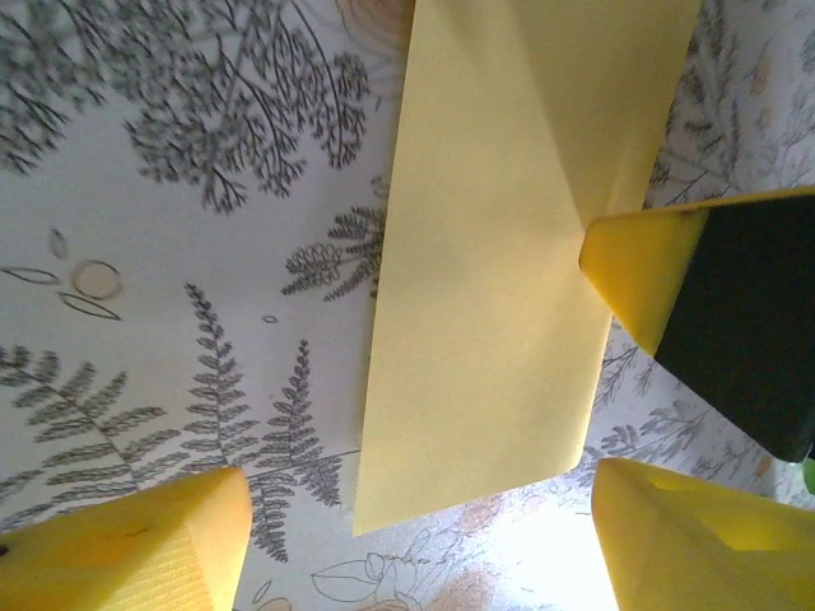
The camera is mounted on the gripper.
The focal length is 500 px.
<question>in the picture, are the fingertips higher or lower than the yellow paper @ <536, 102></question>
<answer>In the picture, the fingertips appear lower than the yellow paper @ <536, 102>.</answer>
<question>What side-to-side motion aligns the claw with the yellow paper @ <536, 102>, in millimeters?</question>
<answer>Maybe 31 millimeters to the right.</answer>
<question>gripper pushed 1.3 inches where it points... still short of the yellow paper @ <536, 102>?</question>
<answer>yes</answer>
